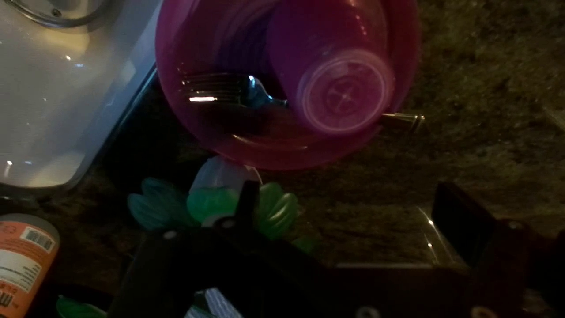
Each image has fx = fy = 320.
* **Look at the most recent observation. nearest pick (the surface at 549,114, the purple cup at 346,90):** the purple cup at 346,90
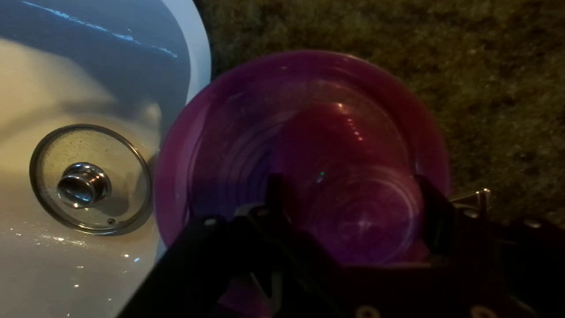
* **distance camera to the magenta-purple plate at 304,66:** 18.4 centimetres
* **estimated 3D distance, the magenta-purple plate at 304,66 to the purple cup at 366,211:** 9.4 centimetres
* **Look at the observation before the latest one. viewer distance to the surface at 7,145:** 32.7 centimetres
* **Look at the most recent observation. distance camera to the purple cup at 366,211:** 13.1 centimetres
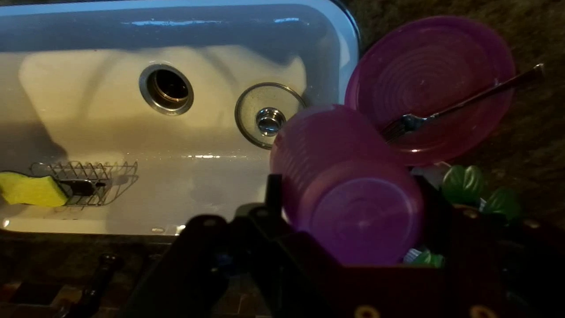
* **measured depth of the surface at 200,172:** 75.3 centimetres
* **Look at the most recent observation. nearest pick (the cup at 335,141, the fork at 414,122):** the cup
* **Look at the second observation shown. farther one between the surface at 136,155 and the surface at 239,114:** the surface at 136,155
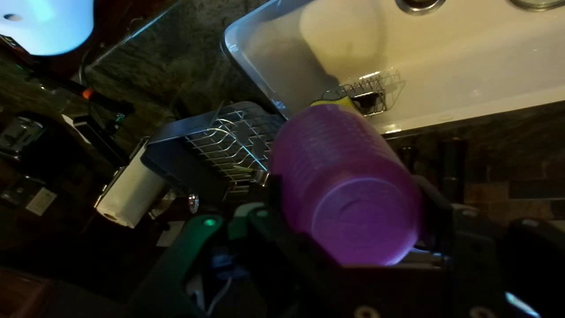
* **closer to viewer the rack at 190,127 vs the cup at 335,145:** the cup
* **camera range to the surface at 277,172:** 16.4 centimetres
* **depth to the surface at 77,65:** 96.7 centimetres
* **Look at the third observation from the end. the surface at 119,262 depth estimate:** 45.0 centimetres
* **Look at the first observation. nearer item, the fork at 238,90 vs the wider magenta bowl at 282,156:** the fork
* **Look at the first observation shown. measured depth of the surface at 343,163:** 31.8 centimetres
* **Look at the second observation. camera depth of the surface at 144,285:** 8.6 centimetres
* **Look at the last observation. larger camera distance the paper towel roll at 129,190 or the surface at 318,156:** the paper towel roll at 129,190
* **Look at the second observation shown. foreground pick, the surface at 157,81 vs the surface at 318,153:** the surface at 318,153
